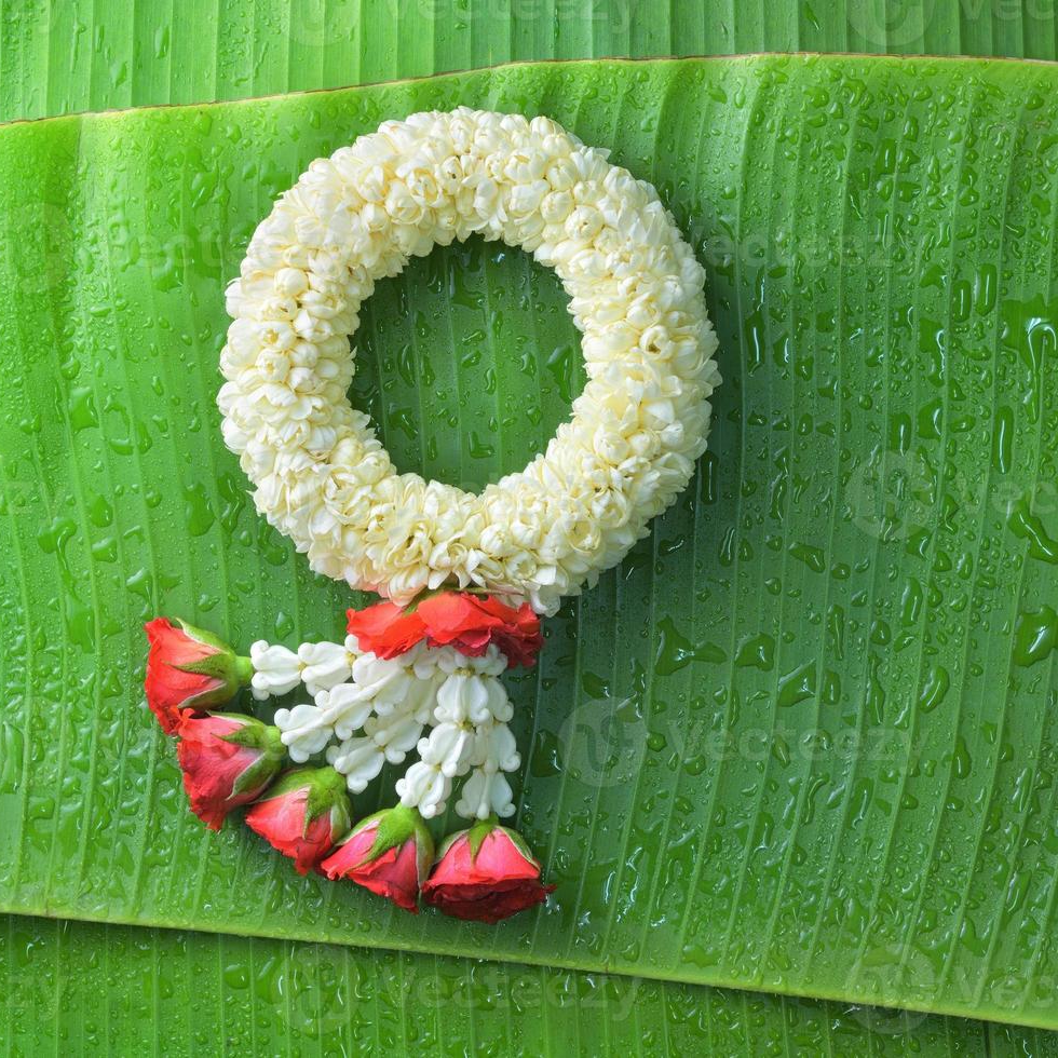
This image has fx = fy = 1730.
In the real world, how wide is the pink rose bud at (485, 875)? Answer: About 0.028 m.
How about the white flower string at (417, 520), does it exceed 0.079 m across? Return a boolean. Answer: True
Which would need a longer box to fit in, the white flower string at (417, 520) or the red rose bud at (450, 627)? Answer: The white flower string.
